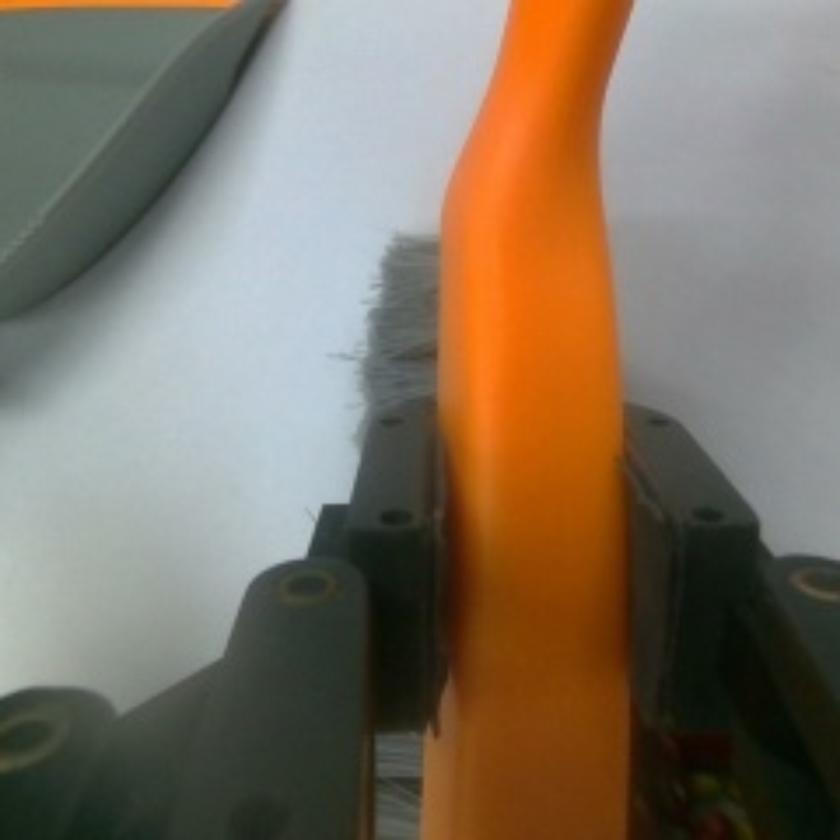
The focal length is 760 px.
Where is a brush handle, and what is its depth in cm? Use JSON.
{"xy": [526, 754], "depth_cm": 7.8}
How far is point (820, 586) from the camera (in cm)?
6.7
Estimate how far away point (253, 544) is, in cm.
17.0
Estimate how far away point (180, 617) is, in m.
0.174
